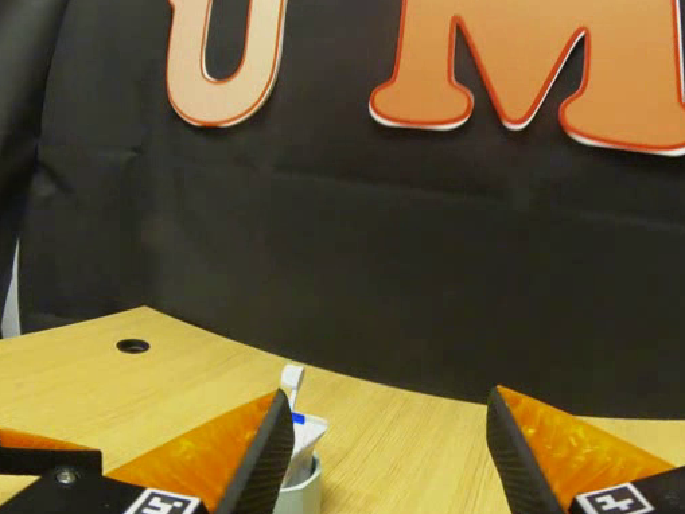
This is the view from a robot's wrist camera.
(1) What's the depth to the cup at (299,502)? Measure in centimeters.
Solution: 24.0 centimeters.
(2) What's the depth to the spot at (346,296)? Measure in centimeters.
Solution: 53.5 centimeters.
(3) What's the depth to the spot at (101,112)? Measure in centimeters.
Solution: 66.2 centimeters.
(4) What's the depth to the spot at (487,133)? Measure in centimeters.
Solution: 39.8 centimeters.
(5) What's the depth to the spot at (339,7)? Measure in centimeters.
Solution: 43.4 centimeters.
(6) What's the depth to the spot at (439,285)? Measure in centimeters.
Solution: 47.1 centimeters.
